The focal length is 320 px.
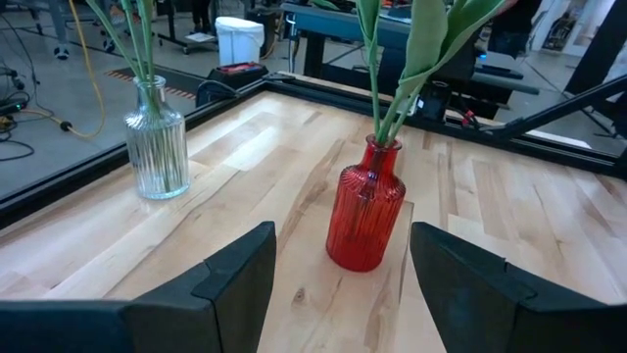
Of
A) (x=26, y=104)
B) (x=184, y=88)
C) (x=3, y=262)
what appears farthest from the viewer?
(x=184, y=88)

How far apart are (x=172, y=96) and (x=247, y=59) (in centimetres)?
81.0

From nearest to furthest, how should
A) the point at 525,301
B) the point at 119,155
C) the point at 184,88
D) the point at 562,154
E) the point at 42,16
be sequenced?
the point at 525,301
the point at 119,155
the point at 562,154
the point at 184,88
the point at 42,16

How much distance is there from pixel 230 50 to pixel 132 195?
3.085 m

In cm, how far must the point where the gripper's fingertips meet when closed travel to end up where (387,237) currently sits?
19.4

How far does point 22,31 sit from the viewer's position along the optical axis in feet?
12.200

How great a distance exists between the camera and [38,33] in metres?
3.806

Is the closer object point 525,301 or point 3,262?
point 525,301

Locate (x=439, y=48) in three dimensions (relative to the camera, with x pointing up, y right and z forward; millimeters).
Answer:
(80, 76, 193)

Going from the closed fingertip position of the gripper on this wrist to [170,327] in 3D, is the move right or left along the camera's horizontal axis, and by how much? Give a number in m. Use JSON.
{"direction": "left", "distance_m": 0.030}

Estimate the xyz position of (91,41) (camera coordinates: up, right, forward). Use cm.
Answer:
(163.1, -266.4, 371.5)

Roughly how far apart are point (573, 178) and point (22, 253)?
2.502ft

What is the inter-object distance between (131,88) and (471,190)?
3232 millimetres

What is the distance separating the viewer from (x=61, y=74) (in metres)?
2.988

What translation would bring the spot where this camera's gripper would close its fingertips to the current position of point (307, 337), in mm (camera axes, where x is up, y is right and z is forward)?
(-103, -17, 134)

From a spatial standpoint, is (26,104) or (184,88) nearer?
(26,104)

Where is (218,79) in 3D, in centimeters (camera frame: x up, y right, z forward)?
(71.9, -70.4, 228.6)

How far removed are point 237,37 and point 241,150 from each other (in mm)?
2914

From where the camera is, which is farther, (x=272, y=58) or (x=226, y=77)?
(x=272, y=58)

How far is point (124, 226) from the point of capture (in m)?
0.313

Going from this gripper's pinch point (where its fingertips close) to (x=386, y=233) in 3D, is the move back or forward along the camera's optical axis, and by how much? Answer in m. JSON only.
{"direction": "forward", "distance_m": 0.176}

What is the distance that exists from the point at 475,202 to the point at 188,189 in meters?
0.382

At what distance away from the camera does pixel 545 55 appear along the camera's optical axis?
4.860 meters

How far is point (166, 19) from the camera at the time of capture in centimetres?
477.6

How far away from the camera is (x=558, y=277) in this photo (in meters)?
0.338

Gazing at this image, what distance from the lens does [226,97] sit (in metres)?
0.607

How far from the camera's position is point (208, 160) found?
0.438 m
